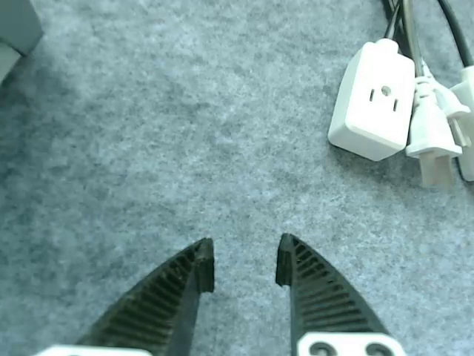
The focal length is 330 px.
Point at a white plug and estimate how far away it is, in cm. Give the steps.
Pixel: (374, 104)
Edges: (362, 156), (392, 41)
Apparent size = √((392 - 362)² + (156 - 41)²) = 119 px
Real size ≈ 5.6 cm
Depth = focal length × real size / apparent size = 330 × 5.6 / 119 = 15.5 cm
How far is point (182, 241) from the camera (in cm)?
13.8
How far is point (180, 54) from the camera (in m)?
0.150
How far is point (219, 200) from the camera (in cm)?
14.4
